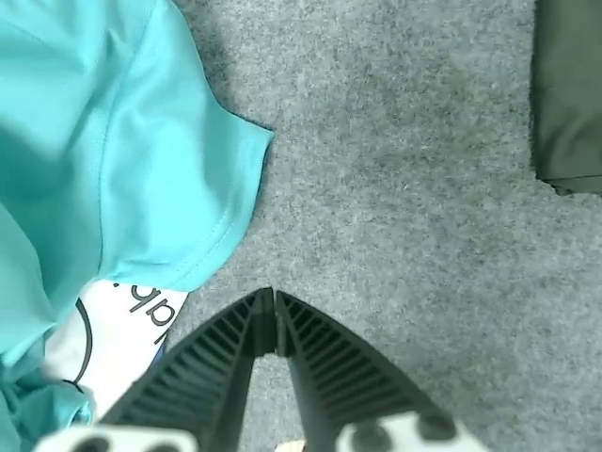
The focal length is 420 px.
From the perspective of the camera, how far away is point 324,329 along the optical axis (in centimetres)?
11.0

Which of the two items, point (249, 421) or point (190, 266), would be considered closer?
point (190, 266)

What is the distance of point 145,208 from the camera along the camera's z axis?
204mm

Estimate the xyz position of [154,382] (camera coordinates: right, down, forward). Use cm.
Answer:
(-3.1, 3.3, 9.0)

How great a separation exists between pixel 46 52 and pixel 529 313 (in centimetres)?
27.2

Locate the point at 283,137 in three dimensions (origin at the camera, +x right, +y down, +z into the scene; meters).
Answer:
(-0.009, -0.051, 0.241)

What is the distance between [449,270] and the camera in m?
0.24

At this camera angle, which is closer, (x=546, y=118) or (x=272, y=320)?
(x=272, y=320)

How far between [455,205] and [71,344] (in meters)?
0.21

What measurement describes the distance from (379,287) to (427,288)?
2.7cm

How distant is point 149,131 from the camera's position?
194mm

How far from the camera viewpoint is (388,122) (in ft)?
0.78

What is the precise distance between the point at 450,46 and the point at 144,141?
0.553ft

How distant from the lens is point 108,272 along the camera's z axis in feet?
0.68

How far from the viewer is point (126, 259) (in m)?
0.21

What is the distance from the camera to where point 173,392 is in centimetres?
8.8

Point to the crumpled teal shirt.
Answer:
(104,141)

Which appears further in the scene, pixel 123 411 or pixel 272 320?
pixel 272 320
